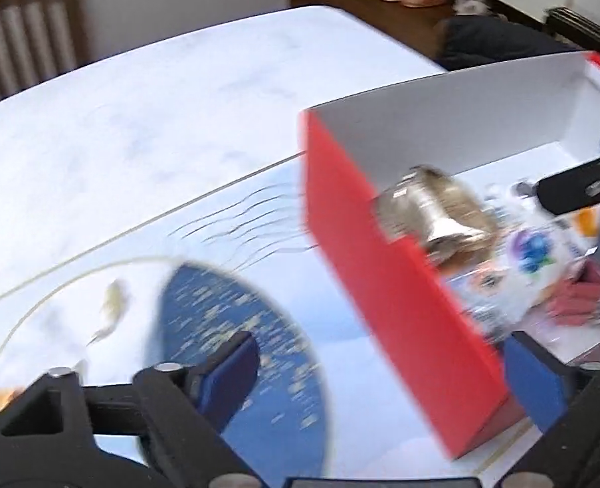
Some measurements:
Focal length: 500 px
Along the viewing direction, how far away is pixel <212, 215>?
A. 7.2 inches B. 15.7 inches
Answer:
B
Could you work out the distance between pixel <376, 143> and pixel <293, 445>?
A. 16.0 inches B. 2.3 inches C. 4.4 inches D. 8.4 inches
Answer:
D
I want to know how far pixel <125, 2> is from pixel <57, 7>.
A. 6.9 inches B. 3.6 inches C. 13.1 inches
Answer:
A
what is distance of pixel <57, 7> to the camera
A. 94.4 inches B. 60.7 inches C. 39.0 inches D. 25.1 inches
Answer:
C
What's the camera depth reading for pixel <125, 2>?
A. 41.5 inches B. 148.9 inches C. 78.6 inches
Answer:
A
From where this photo was taken, how far away is pixel <293, 445>?
A. 22.7 inches B. 10.8 inches C. 5.2 inches D. 2.5 inches
Answer:
B
Tell me which of pixel <426, 126> and pixel <534, 405> sits nearer to the lens.
A. pixel <426, 126> B. pixel <534, 405>
Answer:
B
I want to know how far pixel <212, 215> is from pixel <534, 405>.
A. 5.9 inches B. 12.9 inches
Answer:
B
